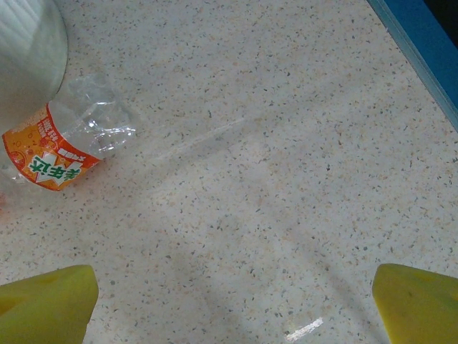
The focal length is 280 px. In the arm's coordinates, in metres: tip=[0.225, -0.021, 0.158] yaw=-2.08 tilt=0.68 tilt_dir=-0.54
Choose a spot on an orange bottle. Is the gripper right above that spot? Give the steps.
Orange bottle: pixel (61, 147)
Going straight down, the gripper lands at: (229, 253)
Offset right in the picture ~ -0.119 m
Offset up in the picture ~ 0.076 m
Picture right, in the arm's axes = (cos(yaw), sin(yaw)) = (cos(-2.08), sin(-2.08)) = (-0.487, -0.873)
Picture up, in the arm's axes = (-sin(yaw), cos(yaw)) = (0.873, -0.487)
Move = offset right * picture right + offset up * picture up = -0.119 * (-0.487, -0.873) + 0.076 * (0.873, -0.487) = (0.124, 0.067) m
Goal = tip + move = (0.225, -0.021) + (0.124, 0.067) = (0.349, 0.046) m
Length of the move = sqrt(0.124**2 + 0.067**2) = 0.141 m
Lined up (within 0.02 m)? 0.141 >= 0.02, so no
